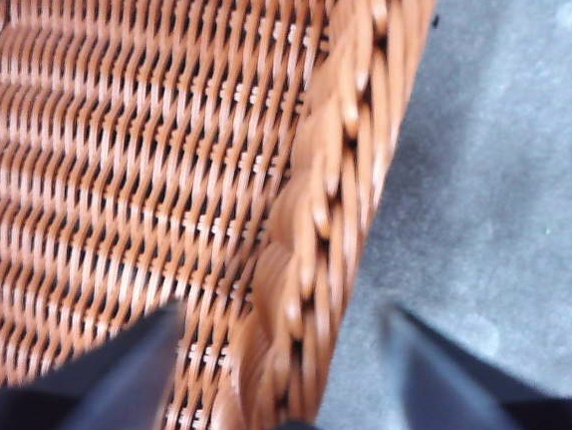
Find the depth of the point at column 387, row 96. Report lengths in metres. Tell me briefly. -> Roughly 0.085 m from the viewpoint.
Looking at this photo, is the point at column 563, row 125 or the point at column 158, row 368 farther from where the picture was taken? Tell me briefly. -> The point at column 563, row 125, it's more distant.
How far is the point at column 17, row 222 from me, looking through this camera (metres)? Tell me briefly. -> Roughly 0.169 m.
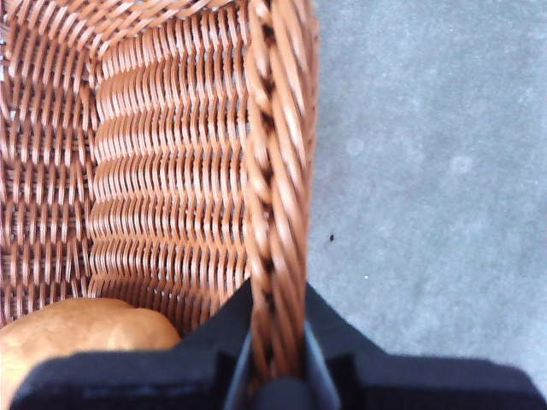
Find the depth of the point at column 315, row 66. Report lengths in metres. Tell me briefly. -> Roughly 0.094 m from the viewpoint.
Looking at this photo, is the point at column 511, row 379 or the point at column 401, row 18 farther from where the picture was taken? Tell me briefly. -> The point at column 401, row 18, it's more distant.
How far is the point at column 4, row 141 from me, looking through this camera (metres)? Tell me briefly. -> Roughly 0.209 m.
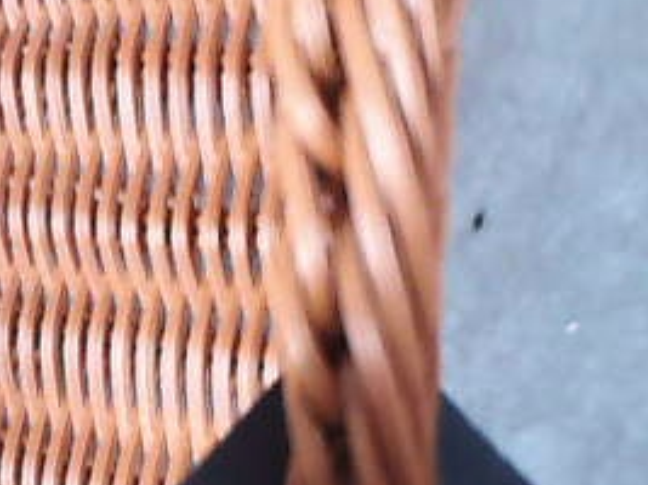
Find the depth of the point at column 35, row 107. Report lengths in metres. Tell me briefly. -> Roughly 0.209 m from the viewpoint.
Looking at this photo, is the point at column 355, row 195 or the point at column 25, row 175 farther from where the picture was taken? Tell me briefly. -> The point at column 25, row 175, it's more distant.
How far is the point at column 564, row 98 from me, looking through this camera (metres)? Tell me briefly. -> Roughly 0.239 m.
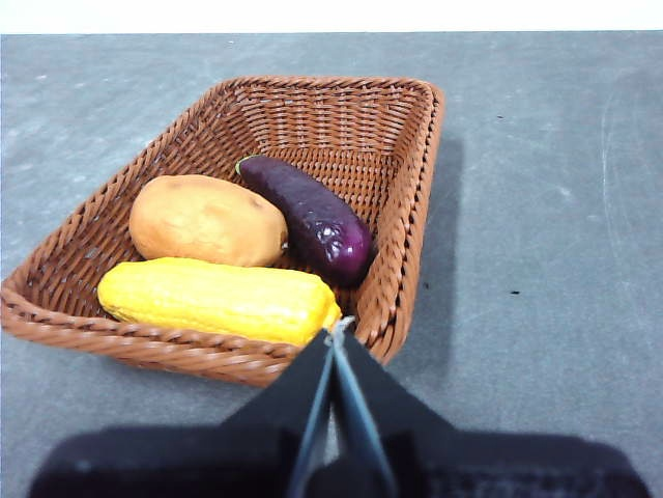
Find the depth of the point at column 160, row 143. Report lengths in metres. Tell me briefly. -> Roughly 0.323 m from the viewpoint.
Looking at this photo, is the point at column 108, row 389 or the point at column 88, row 329 farther from where the picture was taken? Tell me briefly. -> The point at column 108, row 389, it's more distant.
How far is the point at column 296, row 35 from me, looking through this camera (metres)? Tell me briefly. -> Roughly 0.703 m.
